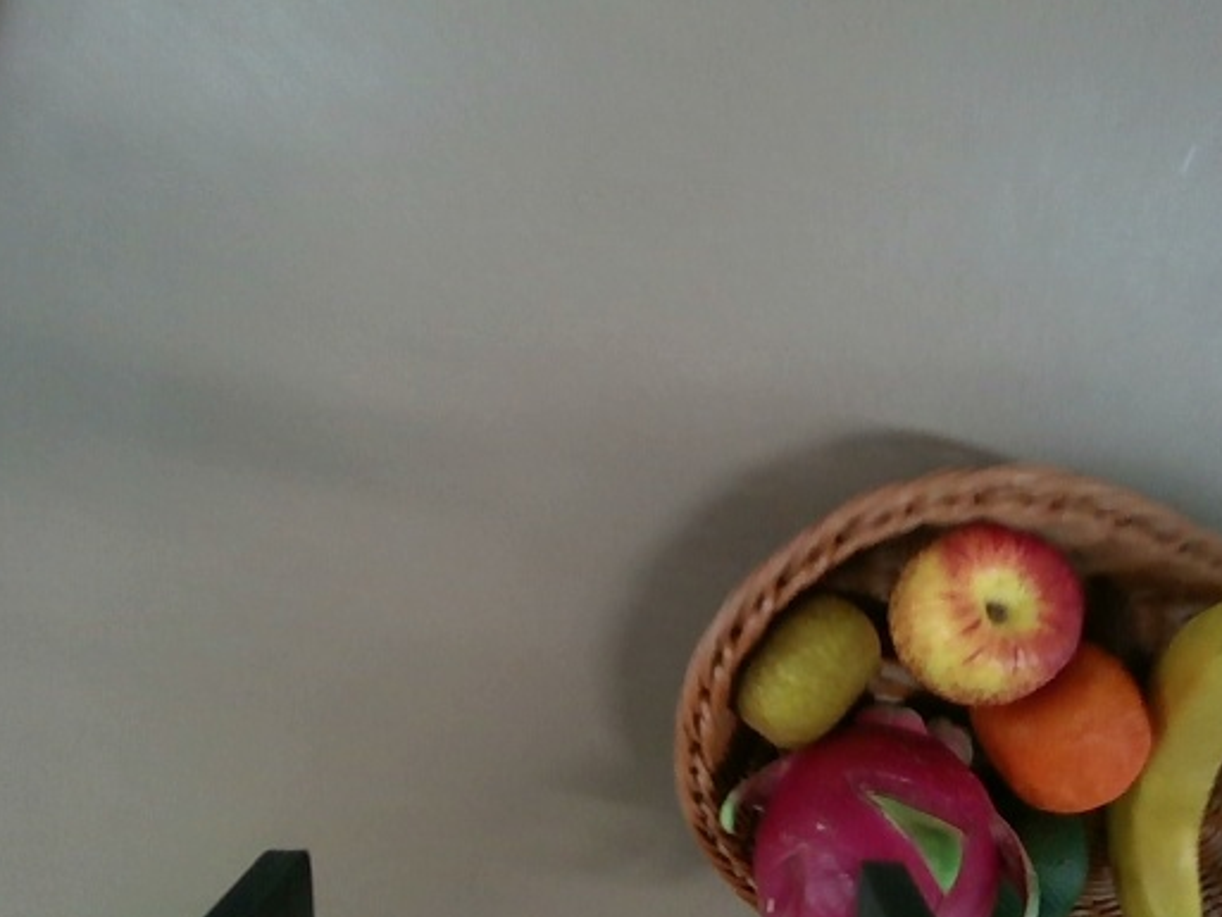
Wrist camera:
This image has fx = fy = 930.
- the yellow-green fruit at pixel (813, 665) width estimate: 4.5 centimeters
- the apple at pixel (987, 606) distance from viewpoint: 35.0 centimeters
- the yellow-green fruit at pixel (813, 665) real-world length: 6.4 centimeters
